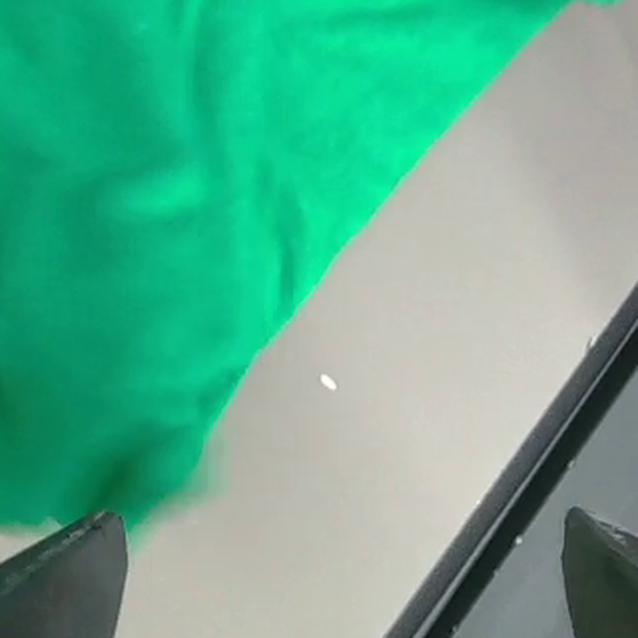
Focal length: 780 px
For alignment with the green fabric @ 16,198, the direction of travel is left.
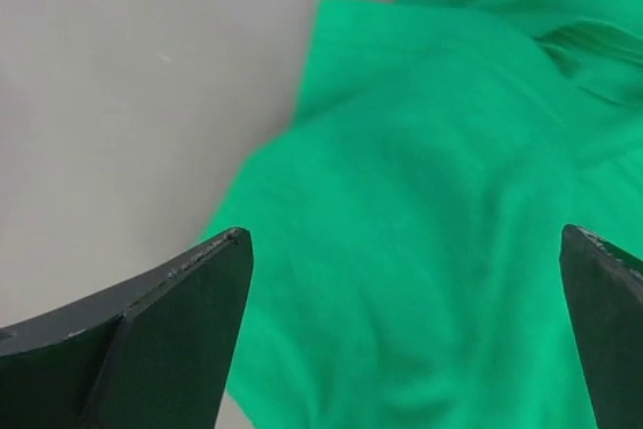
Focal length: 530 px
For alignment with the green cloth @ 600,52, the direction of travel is right.
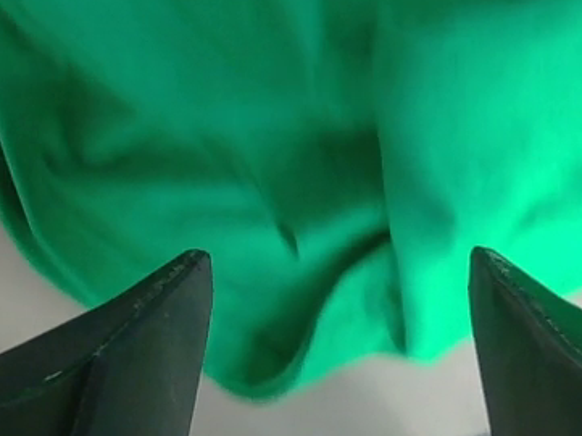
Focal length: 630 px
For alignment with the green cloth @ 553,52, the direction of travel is right.
